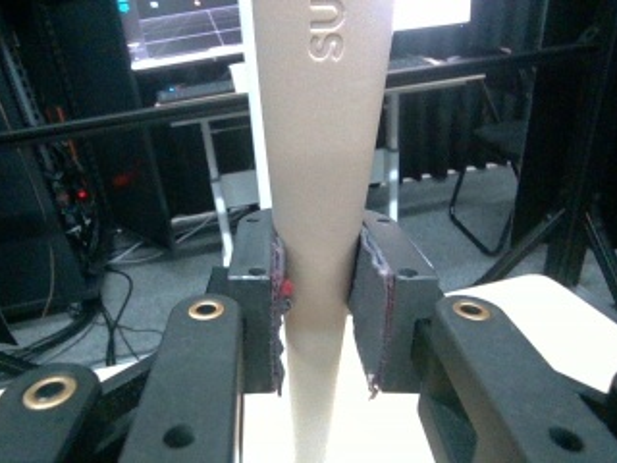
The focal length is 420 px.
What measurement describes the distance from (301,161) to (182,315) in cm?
3.5

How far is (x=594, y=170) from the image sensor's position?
4.283 feet

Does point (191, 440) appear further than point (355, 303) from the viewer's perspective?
No

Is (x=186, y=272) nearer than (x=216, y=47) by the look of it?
No

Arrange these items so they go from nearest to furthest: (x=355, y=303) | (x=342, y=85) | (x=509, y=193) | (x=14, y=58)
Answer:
(x=342, y=85), (x=355, y=303), (x=14, y=58), (x=509, y=193)

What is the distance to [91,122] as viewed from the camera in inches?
37.52

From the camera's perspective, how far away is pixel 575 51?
1165 millimetres

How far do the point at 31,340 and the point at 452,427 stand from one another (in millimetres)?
1681

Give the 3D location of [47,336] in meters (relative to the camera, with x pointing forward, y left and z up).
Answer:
(1.341, 0.886, -0.357)

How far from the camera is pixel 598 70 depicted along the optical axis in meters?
1.169

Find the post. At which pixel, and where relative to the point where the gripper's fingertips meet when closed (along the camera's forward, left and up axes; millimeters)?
(328, 134), offset (-37, -2, 24)

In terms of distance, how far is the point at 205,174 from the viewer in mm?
1979

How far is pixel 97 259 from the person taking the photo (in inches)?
63.91

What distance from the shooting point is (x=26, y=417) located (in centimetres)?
5.0

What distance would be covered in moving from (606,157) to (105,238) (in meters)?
1.878

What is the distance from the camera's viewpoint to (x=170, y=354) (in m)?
0.060

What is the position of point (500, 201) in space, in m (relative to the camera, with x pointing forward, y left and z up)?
(2.169, -0.955, 0.150)

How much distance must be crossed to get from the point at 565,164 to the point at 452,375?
155.3 centimetres
